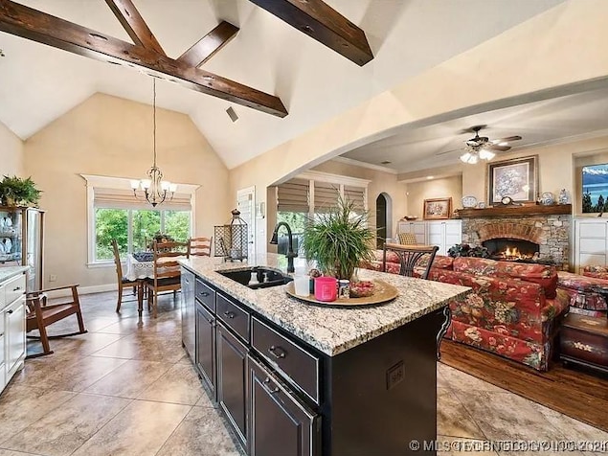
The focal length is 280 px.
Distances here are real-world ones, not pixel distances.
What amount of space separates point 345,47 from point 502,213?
5351 mm

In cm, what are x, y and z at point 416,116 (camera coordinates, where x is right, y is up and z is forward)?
(112, 110, 276)

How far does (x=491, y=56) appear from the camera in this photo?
2.25 m

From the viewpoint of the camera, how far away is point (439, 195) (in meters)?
7.92

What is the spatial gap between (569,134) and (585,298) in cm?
324

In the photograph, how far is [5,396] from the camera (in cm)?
210

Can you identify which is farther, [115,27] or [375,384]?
[115,27]

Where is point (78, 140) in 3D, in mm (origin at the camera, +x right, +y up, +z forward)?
(-4149, 1607, 5107)

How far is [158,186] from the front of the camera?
5.82m

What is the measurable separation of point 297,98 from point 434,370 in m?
3.62

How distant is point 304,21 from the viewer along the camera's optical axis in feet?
7.47

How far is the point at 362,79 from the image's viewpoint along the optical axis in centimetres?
310

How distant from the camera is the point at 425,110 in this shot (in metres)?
2.69

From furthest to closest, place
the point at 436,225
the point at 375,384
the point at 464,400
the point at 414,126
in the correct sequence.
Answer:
1. the point at 436,225
2. the point at 414,126
3. the point at 464,400
4. the point at 375,384

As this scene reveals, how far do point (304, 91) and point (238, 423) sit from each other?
3644 mm

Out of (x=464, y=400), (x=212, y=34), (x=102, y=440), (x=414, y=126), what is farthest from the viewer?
(x=212, y=34)

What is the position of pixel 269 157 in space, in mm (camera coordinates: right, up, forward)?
(-642, 1308, 5183)

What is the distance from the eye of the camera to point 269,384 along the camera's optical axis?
1.17 m

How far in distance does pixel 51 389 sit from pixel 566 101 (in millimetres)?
6406

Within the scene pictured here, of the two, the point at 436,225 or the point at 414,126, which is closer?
the point at 414,126

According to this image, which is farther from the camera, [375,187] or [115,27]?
[375,187]

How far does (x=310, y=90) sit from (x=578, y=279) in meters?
4.55

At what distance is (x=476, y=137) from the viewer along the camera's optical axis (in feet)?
15.4
